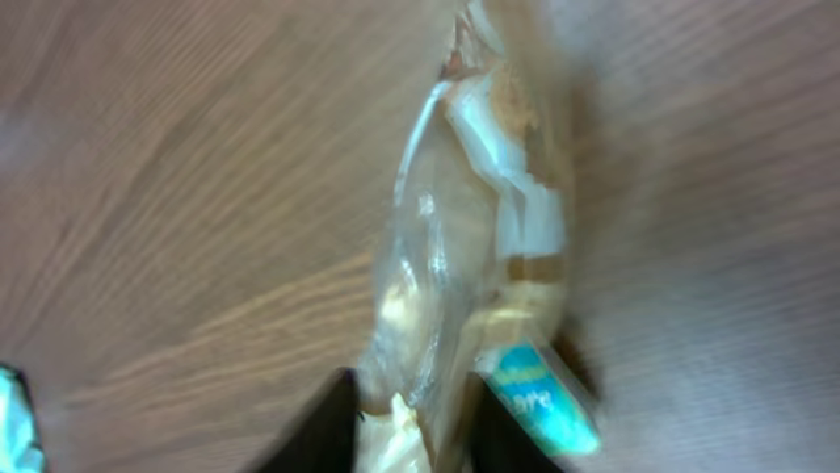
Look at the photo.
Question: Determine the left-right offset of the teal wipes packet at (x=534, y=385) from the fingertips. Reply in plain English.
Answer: Laterally, the teal wipes packet at (x=534, y=385) lies away from the gripper tips by 5.1 cm right.

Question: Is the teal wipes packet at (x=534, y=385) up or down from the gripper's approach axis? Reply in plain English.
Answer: For pointing at the teal wipes packet at (x=534, y=385), the required vertical shift in the tool frame is down.

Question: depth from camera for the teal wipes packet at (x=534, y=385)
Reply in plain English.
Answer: From where the picture was taken, the teal wipes packet at (x=534, y=385) is about 18.5 cm away.

